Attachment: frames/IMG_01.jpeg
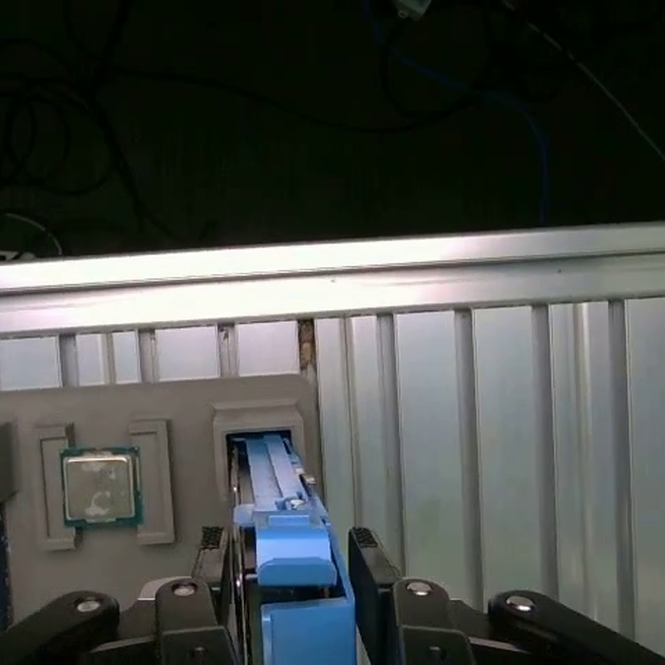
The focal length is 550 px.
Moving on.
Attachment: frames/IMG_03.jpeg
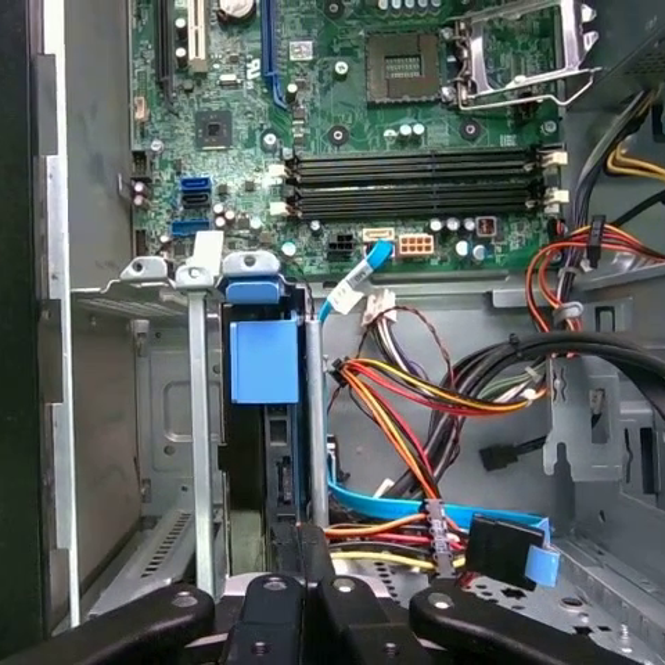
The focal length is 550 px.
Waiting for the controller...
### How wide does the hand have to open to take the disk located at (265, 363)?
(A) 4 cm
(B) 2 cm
B

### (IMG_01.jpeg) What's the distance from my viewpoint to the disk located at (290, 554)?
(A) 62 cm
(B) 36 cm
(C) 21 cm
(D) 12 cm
D

